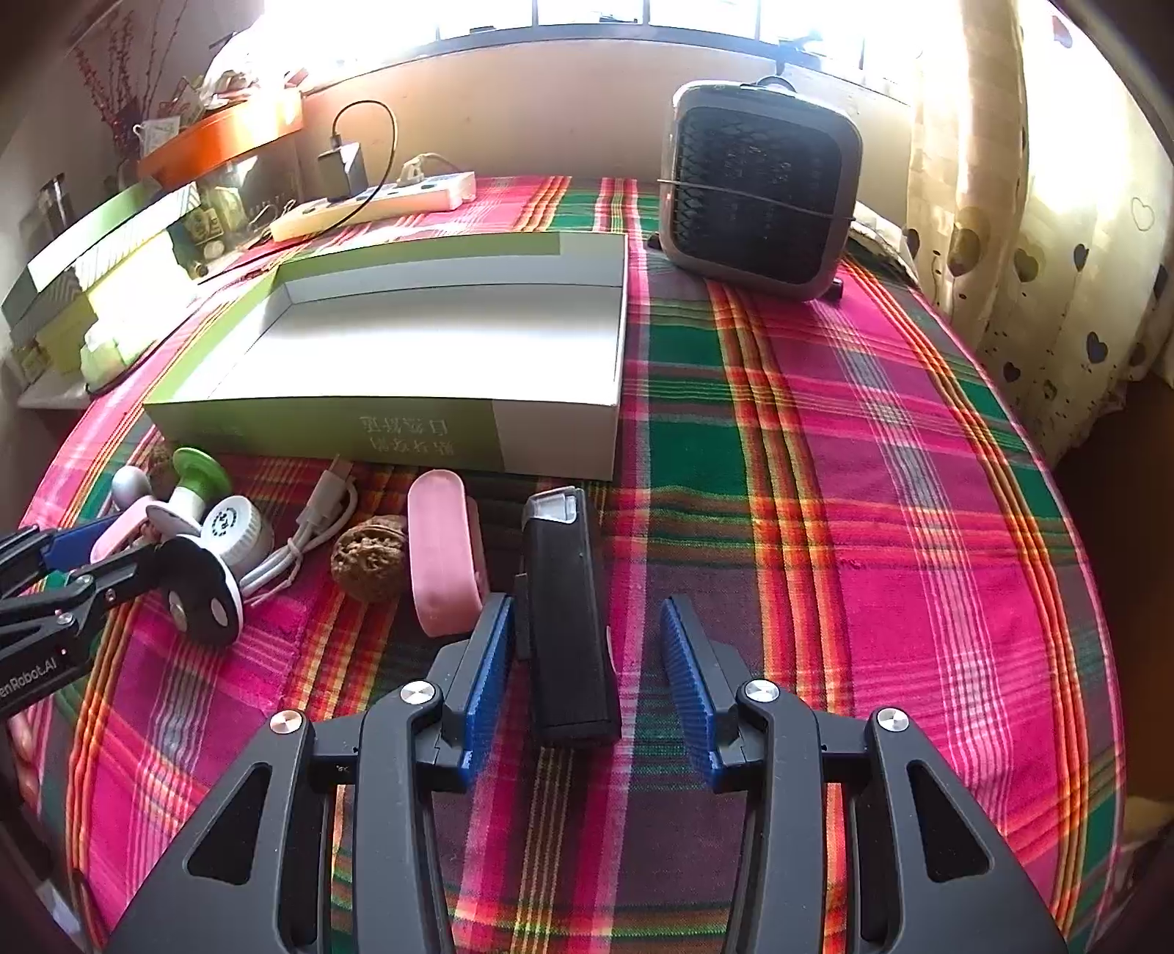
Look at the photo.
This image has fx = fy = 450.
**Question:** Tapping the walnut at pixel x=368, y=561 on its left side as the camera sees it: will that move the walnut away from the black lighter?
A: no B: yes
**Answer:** A

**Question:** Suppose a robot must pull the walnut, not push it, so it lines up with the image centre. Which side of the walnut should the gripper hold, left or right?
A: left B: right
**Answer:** B

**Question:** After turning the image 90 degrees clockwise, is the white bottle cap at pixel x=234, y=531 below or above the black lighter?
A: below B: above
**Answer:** B

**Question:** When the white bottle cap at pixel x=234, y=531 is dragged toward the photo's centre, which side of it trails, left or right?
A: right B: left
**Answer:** B

